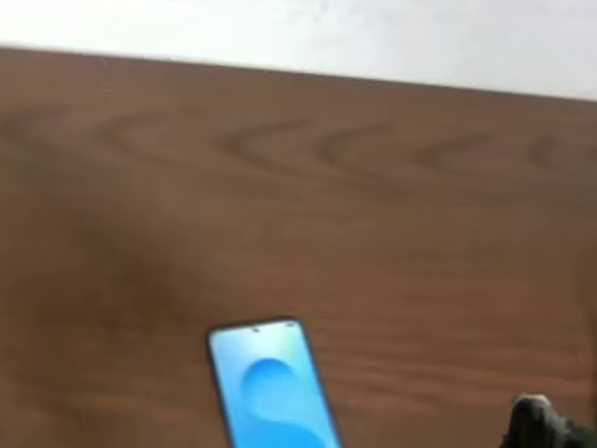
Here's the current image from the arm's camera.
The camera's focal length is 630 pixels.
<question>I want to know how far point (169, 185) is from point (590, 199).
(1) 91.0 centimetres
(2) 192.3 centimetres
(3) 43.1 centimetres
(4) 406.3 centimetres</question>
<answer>(3) 43.1 centimetres</answer>
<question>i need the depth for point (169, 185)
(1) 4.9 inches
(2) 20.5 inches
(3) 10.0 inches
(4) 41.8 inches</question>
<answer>(2) 20.5 inches</answer>
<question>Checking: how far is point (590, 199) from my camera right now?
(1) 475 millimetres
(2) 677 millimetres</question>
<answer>(2) 677 millimetres</answer>
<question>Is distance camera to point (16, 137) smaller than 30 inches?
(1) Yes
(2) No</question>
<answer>(1) Yes</answer>
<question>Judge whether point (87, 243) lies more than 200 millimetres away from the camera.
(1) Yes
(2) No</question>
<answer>(1) Yes</answer>
